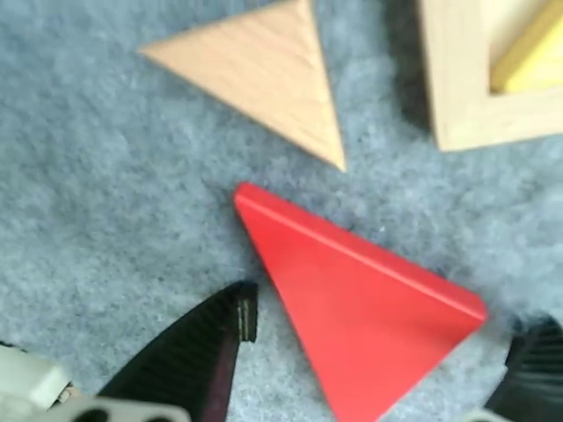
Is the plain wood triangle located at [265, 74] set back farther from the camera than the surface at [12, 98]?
Nope
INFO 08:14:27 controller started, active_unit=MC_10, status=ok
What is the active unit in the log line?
The active unit is MC_10.
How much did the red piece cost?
I can't tell what the red piece cost from the photo.
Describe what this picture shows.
A red triangle lies between black gripper fingers on a grey felt-like surface, with a plain wood triangle and part of a wooden frame holding a yellow piece nearby.
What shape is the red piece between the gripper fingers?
A triangle.
